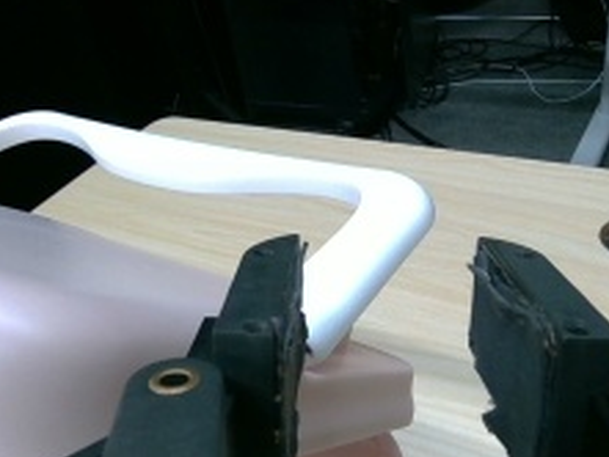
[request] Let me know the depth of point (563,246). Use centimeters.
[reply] 42.5cm
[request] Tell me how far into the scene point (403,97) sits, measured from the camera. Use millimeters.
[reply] 1847mm
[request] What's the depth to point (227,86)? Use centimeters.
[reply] 186.0cm
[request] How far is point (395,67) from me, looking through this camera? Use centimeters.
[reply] 177.4cm
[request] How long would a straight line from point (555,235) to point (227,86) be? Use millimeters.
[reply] 1548mm
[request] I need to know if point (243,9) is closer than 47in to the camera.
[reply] No
